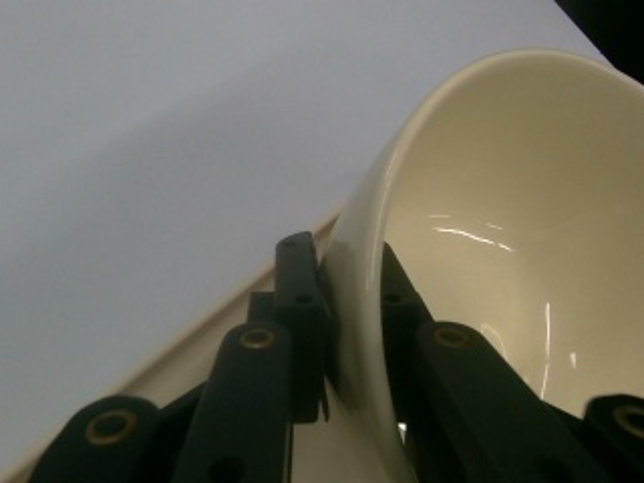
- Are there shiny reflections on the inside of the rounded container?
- Yes, there are bright reflections on its glossy inner surface.
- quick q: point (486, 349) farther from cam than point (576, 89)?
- No.
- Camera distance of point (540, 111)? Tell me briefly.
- Close to 106 mm.
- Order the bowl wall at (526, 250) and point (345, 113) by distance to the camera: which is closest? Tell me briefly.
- That would be the bowl wall at (526, 250).
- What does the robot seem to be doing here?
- It seems to be gripping a cream-coloured bowl by its rim, either to pick it up or to put it down.
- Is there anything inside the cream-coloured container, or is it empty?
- It looks empty
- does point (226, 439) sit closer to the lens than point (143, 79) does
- Yes.
